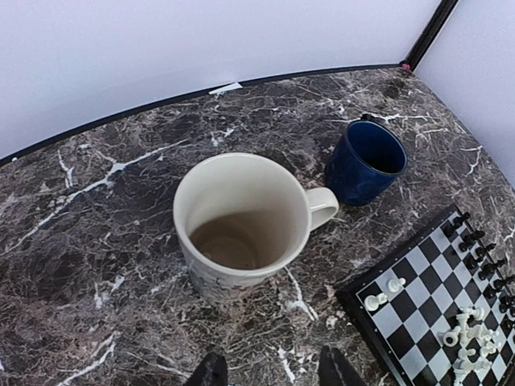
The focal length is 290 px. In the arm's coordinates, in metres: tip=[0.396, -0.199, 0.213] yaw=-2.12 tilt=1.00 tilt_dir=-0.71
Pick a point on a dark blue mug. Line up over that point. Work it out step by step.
Dark blue mug: pixel (351, 171)
Spot straight below the gripper: (224, 368)
Offset right in the picture ≈ 0.131 m
Offset up in the picture ≈ 0.211 m
Picture right, in the arm's axes = (cos(yaw), sin(yaw)) = (cos(-2.12), sin(-2.12)) = (-0.522, -0.853)
Picture up, in the arm's axes = (-sin(yaw), cos(yaw)) = (0.853, -0.522)
Move = offset right · picture right + offset up · picture up = 0.131 · (-0.522, -0.853) + 0.211 · (0.853, -0.522) = (0.112, -0.222) m
New position = tip + move = (0.396, -0.199) + (0.112, -0.222) = (0.508, -0.421) m
Length of the move = √(0.112² + (-0.222)²) = 0.249 m
Lined up before the move (within 0.02 m)? 0.249 ≥ 0.02, so no
